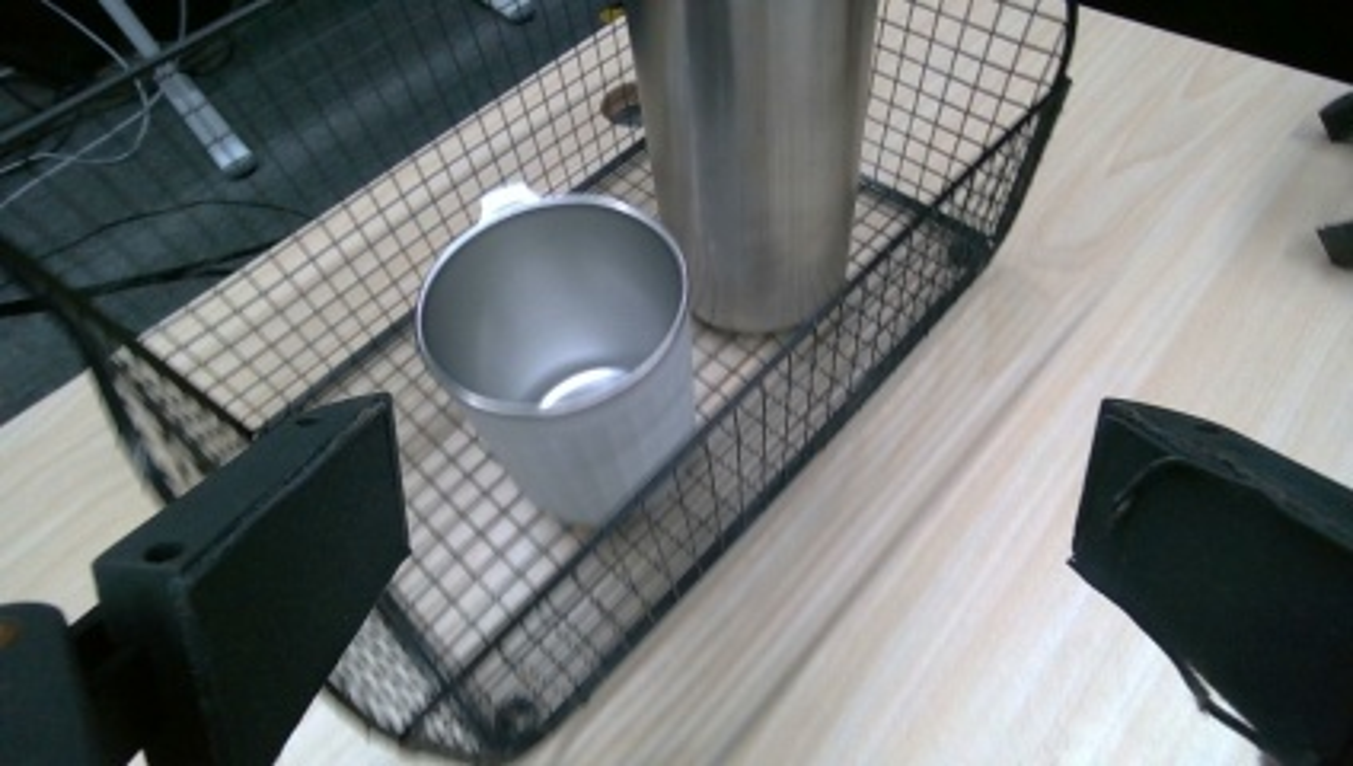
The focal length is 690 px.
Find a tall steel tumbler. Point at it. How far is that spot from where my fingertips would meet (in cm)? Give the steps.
Where the fingertips would meet: pixel (739, 422), depth ≈ 11.2 cm
Tall steel tumbler: pixel (754, 65), depth ≈ 21.6 cm
Forward = object depth - fingertip depth = 21.6 - 11.2 = 10.4 cm
Right of the fingertips ≈ 1.5 cm
Down from the fingertips ≈ -10.6 cm
Distance = √(forward² + right² + down²) = √(10.4² + 1.5² + (-10.6)²) = 14.9 cm
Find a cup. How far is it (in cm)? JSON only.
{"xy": [550, 323], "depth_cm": 29.4}
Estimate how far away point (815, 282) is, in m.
0.302
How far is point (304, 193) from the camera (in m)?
1.341
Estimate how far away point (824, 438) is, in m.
0.300
